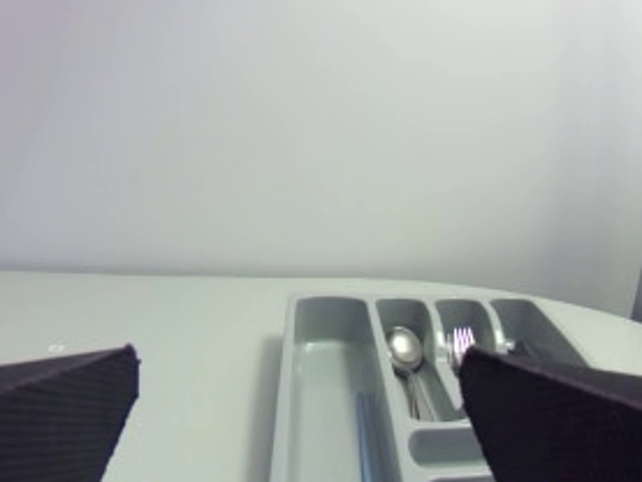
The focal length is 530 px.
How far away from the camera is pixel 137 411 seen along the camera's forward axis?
0.432 metres

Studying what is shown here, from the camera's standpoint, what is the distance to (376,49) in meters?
0.752

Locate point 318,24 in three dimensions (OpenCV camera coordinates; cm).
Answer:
(-0.2, -32.0, 73.5)

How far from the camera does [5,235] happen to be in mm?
768

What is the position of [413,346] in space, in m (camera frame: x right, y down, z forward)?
(0.097, 0.110, 0.538)

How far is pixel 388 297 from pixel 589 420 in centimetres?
51.2

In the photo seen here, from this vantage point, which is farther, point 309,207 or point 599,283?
point 599,283

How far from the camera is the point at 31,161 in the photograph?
2.435ft

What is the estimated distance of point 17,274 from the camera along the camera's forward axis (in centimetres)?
74.7

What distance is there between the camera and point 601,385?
64mm

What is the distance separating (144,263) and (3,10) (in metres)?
0.480

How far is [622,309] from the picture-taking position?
2.982ft

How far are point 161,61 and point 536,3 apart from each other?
0.605m

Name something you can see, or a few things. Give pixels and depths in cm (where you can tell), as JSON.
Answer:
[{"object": "fork", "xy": [462, 341]}, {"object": "drawer tray", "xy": [316, 367], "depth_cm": 53.2}]

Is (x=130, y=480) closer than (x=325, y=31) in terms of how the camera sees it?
Yes

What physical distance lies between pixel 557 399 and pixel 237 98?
0.738 m

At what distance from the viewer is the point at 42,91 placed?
2.349 ft

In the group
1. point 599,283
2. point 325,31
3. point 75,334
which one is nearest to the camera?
point 75,334
